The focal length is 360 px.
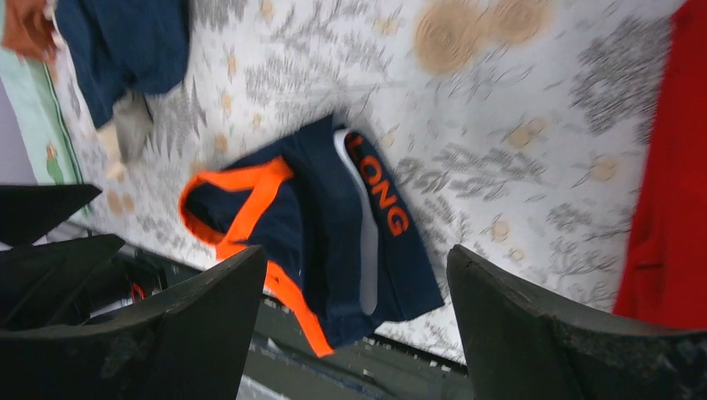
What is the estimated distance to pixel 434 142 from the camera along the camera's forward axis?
246mm

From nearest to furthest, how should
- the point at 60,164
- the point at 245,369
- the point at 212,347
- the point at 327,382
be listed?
the point at 212,347
the point at 327,382
the point at 245,369
the point at 60,164

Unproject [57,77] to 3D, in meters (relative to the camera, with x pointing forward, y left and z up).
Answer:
(0.501, 0.422, 0.179)

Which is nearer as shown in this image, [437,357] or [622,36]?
[622,36]

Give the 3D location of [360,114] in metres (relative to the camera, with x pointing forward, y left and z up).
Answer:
(0.270, -0.003, 0.067)

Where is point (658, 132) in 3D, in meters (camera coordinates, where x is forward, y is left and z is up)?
(0.176, -0.149, 0.035)

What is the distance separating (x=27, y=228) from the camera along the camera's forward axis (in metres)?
0.29

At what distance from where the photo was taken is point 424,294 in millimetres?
252

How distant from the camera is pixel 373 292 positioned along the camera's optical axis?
9.95 inches

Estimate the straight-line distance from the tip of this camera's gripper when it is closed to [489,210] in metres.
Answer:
0.13

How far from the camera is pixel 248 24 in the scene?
11.92 inches

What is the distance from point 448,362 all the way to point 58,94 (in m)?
0.62

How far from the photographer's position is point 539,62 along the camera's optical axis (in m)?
0.20

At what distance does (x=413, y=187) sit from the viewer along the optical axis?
26.2cm

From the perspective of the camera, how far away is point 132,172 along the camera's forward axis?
1.524 ft

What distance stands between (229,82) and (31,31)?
32.0 cm

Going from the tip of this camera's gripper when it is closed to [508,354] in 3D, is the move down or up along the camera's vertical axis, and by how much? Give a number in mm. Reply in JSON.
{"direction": "down", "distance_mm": 18}

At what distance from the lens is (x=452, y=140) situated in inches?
9.42

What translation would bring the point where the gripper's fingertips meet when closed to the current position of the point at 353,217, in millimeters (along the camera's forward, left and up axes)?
(122, 2, 8)

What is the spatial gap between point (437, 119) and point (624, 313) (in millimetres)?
157

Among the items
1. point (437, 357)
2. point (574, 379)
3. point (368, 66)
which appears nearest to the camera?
point (574, 379)

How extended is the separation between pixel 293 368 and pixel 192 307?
342 mm

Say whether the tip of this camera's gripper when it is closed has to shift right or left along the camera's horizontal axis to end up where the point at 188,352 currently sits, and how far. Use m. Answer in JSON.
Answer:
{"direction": "left", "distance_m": 0.038}

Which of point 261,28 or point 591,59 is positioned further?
point 261,28

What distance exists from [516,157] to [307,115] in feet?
0.54

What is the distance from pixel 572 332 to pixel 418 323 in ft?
0.79

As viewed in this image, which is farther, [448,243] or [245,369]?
[245,369]
